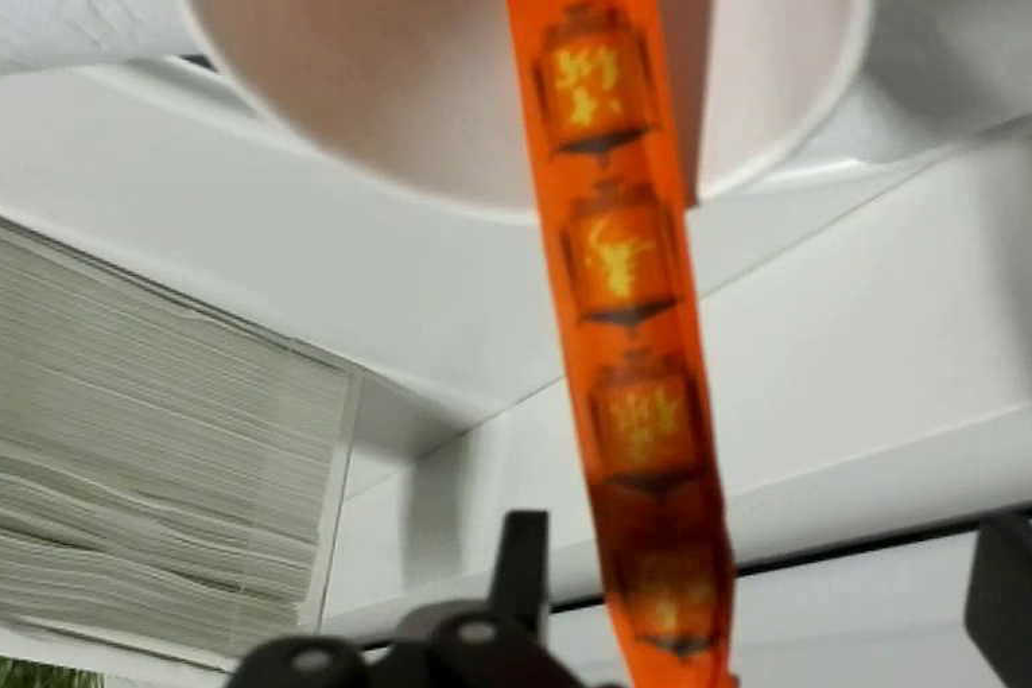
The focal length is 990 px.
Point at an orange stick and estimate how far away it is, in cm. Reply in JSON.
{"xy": [585, 10], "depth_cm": 15.3}
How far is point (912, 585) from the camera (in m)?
0.423
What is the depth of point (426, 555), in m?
0.696
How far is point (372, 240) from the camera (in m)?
0.446
